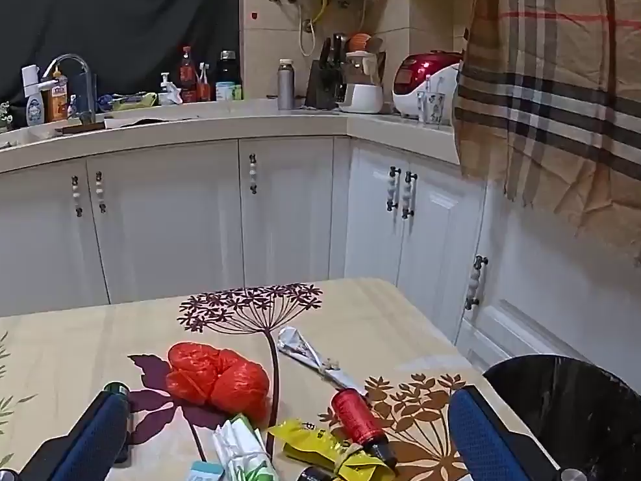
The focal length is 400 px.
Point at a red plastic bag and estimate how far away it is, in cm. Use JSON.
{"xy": [213, 377], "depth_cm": 30.3}
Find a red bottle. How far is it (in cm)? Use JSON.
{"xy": [188, 75], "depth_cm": 145.8}
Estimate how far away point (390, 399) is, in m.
0.316
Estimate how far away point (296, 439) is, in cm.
26.0
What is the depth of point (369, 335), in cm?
40.2
